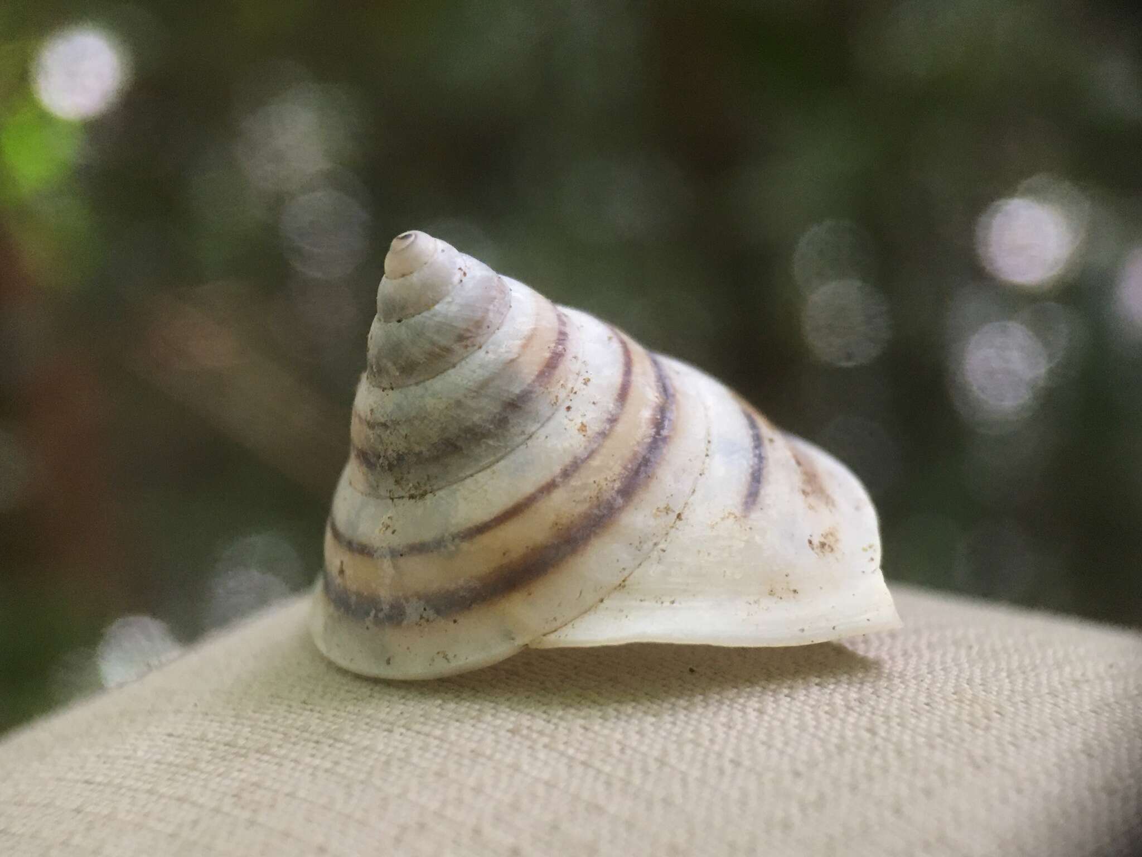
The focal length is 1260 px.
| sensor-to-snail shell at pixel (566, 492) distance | 4.8 centimetres |
